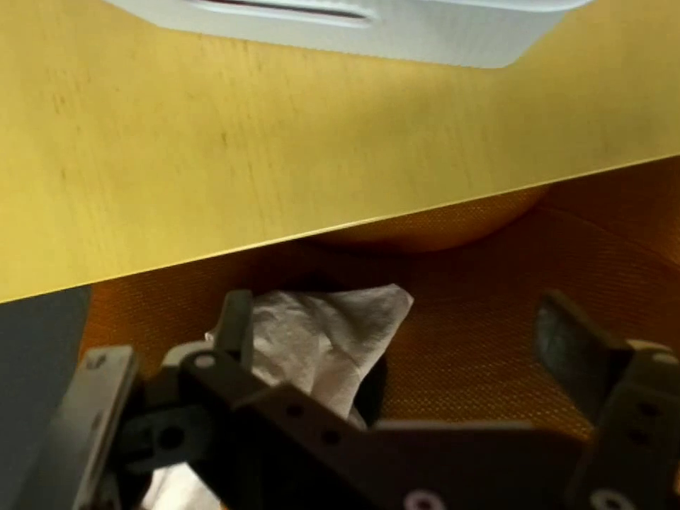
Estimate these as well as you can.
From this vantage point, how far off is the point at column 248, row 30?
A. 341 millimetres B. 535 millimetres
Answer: A. 341 millimetres
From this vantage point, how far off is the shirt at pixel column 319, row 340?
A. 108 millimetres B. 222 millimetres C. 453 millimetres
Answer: C. 453 millimetres
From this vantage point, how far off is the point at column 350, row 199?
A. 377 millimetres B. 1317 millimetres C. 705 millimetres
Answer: A. 377 millimetres
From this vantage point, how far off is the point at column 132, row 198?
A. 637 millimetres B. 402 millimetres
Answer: B. 402 millimetres
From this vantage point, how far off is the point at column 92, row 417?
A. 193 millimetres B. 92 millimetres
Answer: B. 92 millimetres
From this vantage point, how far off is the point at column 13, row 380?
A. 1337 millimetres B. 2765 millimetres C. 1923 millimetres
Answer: A. 1337 millimetres
